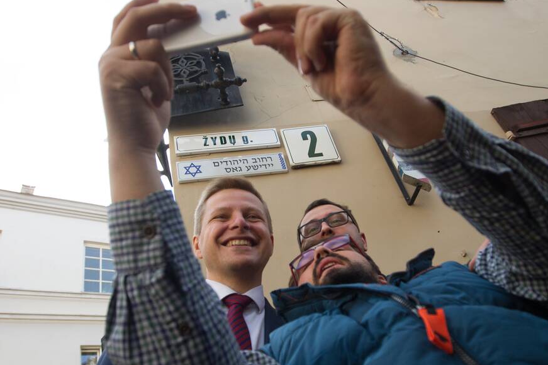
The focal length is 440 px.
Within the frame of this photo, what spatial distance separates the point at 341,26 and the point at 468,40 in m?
3.81

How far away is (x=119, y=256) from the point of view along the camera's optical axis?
834 mm

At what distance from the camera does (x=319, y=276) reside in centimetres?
162

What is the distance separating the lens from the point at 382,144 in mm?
3055

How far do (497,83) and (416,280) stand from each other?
3022mm

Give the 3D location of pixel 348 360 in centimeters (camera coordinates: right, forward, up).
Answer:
(18, 103, -42)

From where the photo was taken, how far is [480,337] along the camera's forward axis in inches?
37.5

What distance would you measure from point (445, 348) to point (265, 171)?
6.24 ft

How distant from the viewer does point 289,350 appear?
1.16 meters

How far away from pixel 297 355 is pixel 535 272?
616mm

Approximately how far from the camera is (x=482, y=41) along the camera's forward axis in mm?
4169

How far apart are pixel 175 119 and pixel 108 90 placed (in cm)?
207

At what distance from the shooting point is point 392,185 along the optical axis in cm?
286

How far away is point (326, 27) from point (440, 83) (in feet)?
10.2

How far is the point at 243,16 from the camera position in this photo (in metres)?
0.94

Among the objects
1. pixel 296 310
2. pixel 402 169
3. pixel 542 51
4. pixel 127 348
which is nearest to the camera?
pixel 127 348

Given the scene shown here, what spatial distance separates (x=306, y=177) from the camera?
277 centimetres

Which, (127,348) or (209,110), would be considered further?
(209,110)

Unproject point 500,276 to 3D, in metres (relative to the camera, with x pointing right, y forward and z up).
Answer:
(0.61, 1.16, -0.26)

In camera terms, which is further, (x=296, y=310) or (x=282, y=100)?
(x=282, y=100)

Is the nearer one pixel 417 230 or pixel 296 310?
pixel 296 310

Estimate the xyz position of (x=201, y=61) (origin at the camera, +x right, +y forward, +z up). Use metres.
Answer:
(-0.54, 3.29, 0.90)

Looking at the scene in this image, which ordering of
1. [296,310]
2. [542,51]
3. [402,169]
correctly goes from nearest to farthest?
[296,310], [402,169], [542,51]
